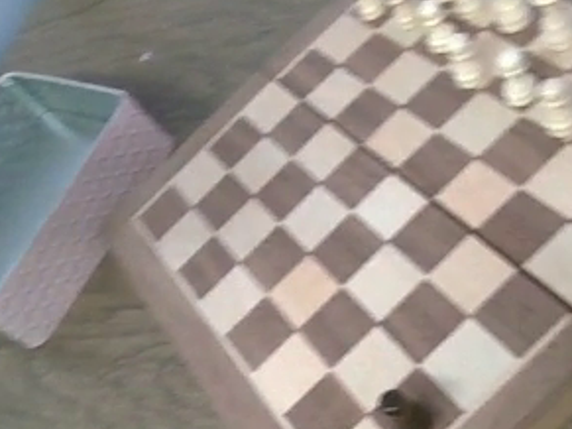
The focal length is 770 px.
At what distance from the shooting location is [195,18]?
621 millimetres

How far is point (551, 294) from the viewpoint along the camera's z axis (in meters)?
0.306

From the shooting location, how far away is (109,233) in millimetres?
482

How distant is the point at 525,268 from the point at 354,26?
0.209 metres

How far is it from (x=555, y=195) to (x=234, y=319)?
0.542ft

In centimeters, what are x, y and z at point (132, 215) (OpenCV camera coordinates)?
(-9.4, 0.1, 47.9)

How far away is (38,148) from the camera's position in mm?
638

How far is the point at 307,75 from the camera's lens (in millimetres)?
467

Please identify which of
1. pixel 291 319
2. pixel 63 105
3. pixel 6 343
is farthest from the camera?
pixel 63 105

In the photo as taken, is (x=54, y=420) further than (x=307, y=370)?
Yes

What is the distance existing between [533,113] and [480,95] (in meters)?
0.032

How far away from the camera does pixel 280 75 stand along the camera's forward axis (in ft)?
1.576

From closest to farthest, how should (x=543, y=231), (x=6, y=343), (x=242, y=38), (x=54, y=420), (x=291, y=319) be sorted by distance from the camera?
(x=543, y=231) < (x=291, y=319) < (x=54, y=420) < (x=6, y=343) < (x=242, y=38)

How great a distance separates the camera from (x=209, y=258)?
0.422 meters

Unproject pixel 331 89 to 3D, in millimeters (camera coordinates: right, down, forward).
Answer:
(26, -70, 448)

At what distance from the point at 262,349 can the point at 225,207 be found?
0.101 metres

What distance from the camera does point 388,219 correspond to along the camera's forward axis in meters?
0.373

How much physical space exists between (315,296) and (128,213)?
16.3cm

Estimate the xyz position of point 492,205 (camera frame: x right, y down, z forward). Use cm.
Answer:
(9.3, -0.4, 34.6)

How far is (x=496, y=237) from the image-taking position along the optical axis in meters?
0.335

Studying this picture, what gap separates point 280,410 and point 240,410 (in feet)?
0.072

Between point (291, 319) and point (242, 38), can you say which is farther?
point (242, 38)

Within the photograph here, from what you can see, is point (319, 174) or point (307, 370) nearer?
point (307, 370)
